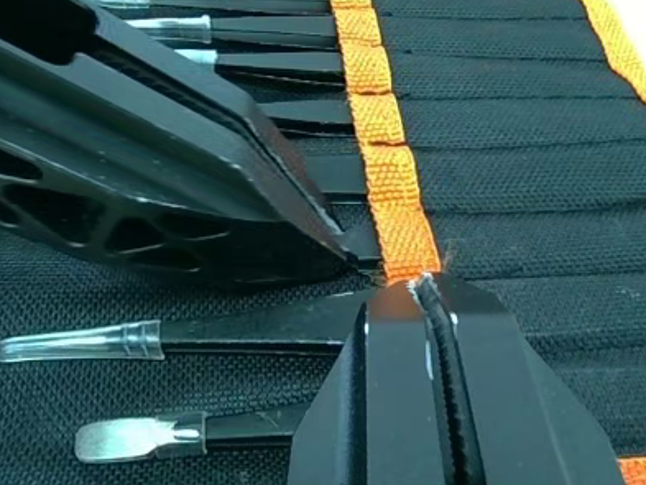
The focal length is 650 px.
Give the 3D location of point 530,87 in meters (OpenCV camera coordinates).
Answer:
(0.048, -0.035, 0.146)

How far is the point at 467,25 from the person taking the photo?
0.523 ft

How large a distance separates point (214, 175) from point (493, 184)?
2.36 inches

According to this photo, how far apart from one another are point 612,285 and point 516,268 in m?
0.017

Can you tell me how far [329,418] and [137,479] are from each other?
0.043 metres

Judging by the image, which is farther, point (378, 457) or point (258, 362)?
point (258, 362)

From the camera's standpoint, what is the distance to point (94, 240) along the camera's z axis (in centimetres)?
9.8

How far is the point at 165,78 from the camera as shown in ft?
0.328

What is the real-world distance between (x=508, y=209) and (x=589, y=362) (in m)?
0.033

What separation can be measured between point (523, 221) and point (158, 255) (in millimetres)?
67

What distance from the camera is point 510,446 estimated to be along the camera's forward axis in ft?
0.197

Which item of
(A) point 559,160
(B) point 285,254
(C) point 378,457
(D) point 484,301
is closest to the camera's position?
(C) point 378,457

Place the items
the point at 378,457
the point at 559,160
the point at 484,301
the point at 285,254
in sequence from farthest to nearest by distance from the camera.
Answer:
the point at 559,160
the point at 285,254
the point at 484,301
the point at 378,457

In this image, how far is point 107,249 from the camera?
0.101m

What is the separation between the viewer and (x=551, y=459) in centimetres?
5.9

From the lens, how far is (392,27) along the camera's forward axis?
0.157m

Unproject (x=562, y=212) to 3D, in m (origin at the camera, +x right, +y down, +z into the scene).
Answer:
(0.047, -0.006, 0.123)

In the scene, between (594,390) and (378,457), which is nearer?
(378,457)

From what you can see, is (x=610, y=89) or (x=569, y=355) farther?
(x=610, y=89)

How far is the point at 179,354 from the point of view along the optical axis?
0.107 meters

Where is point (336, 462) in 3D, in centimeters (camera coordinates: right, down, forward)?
(0.1, 2.2, 6.2)

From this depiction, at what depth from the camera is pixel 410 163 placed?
130 millimetres

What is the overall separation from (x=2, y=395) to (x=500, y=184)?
9.6cm
